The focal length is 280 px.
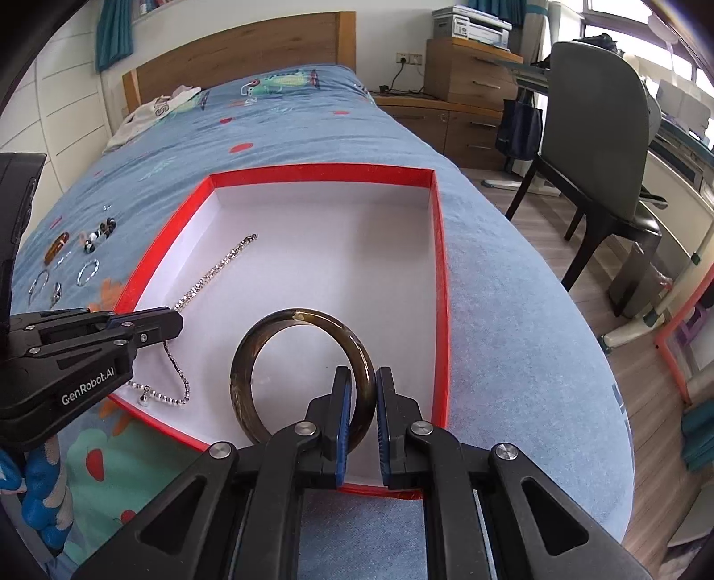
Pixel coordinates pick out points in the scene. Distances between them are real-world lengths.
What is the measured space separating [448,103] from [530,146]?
20.18 inches

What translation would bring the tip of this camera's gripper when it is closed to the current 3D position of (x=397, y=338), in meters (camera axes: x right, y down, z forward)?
(0.018, -0.018, 0.021)

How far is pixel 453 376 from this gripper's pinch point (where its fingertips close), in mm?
46

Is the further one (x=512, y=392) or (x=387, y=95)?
(x=387, y=95)

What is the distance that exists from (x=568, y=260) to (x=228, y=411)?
51.18 inches

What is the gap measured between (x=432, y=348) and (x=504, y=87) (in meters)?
1.774

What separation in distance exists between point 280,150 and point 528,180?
2.829ft

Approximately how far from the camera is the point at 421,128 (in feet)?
4.240

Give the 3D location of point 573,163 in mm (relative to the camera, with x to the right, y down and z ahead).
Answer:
(604, -403, 540)

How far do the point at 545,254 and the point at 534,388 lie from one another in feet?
3.655

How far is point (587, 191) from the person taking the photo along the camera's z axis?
52.1 cm

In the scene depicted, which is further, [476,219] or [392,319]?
[476,219]

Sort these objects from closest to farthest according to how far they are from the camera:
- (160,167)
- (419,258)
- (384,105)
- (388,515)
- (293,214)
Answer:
(388,515)
(419,258)
(293,214)
(160,167)
(384,105)

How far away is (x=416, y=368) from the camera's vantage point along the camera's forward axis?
0.139 meters

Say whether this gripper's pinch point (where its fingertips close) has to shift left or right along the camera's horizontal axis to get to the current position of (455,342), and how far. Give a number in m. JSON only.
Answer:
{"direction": "right", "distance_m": 0.051}

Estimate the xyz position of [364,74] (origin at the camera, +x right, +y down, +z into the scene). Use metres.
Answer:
(0.004, -1.426, 1.266)

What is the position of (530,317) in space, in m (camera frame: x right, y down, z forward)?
(0.112, 0.009, 0.161)

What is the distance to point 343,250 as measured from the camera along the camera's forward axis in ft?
0.626

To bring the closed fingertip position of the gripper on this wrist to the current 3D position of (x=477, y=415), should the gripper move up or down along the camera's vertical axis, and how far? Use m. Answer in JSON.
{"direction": "down", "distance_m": 0.019}

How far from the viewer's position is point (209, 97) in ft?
2.963

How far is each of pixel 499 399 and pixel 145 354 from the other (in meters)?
0.226

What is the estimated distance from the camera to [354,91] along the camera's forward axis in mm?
949

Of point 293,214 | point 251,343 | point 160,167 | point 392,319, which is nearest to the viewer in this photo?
point 251,343

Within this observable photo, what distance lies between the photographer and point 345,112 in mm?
578

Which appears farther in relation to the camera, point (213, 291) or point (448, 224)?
point (448, 224)

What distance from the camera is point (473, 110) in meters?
1.199

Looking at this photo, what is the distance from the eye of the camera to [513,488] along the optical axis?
47 millimetres
